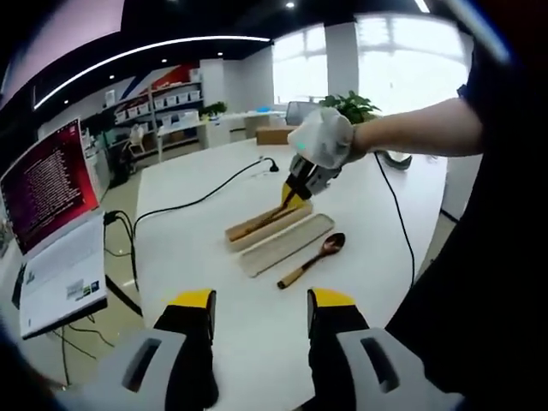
Seen from the camera, which is farther off, pixel column 171, row 100 or the white table at pixel column 197, row 247?
pixel column 171, row 100

Seen from the camera, which is farther off, pixel column 413, row 122 or the wooden spoon at pixel column 312, row 260?
wooden spoon at pixel column 312, row 260

Seen from the camera, which is farther off, pixel column 323, row 192 or pixel column 123, row 181?
pixel column 123, row 181

